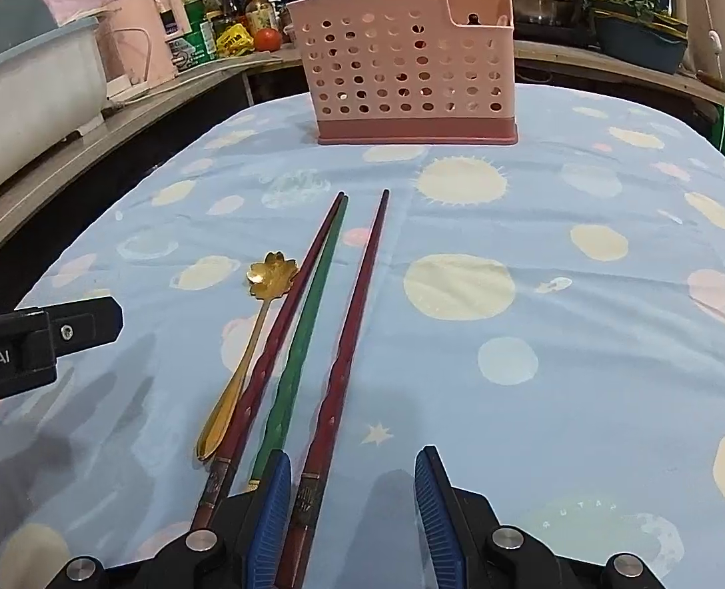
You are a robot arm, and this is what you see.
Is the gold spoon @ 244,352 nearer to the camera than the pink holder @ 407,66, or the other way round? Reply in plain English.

The gold spoon is in front.

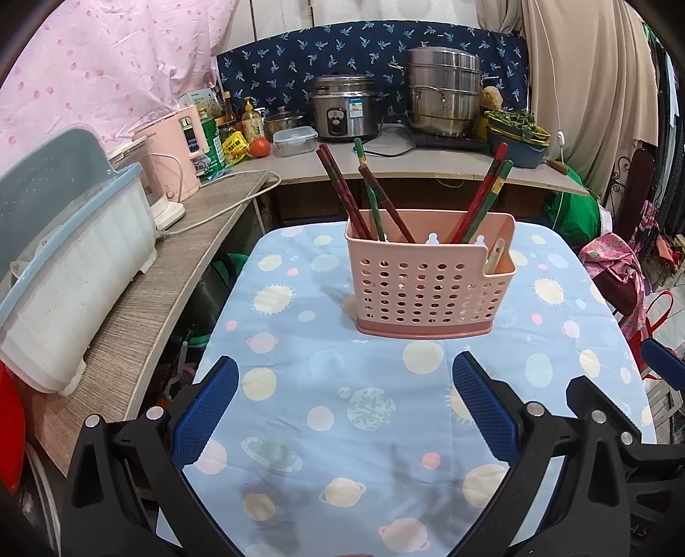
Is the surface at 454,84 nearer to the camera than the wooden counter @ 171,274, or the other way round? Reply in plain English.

The wooden counter @ 171,274 is in front.

